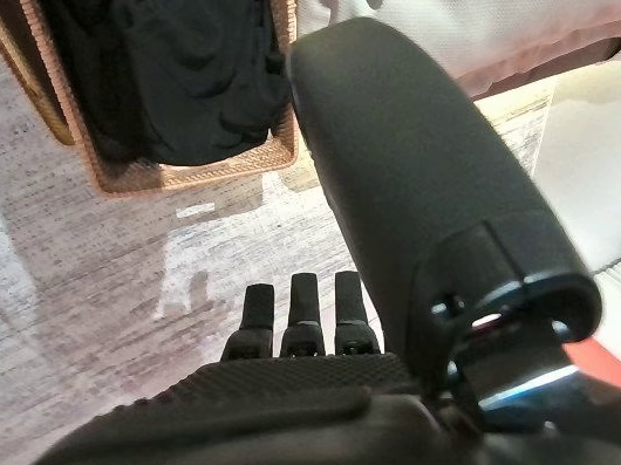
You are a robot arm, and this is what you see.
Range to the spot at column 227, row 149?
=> 58.5 centimetres
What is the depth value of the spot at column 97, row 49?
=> 45.1 centimetres
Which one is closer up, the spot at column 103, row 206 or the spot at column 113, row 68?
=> the spot at column 113, row 68
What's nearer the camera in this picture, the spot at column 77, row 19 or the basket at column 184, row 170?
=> the spot at column 77, row 19
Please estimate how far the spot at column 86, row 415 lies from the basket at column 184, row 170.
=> 72.6 centimetres
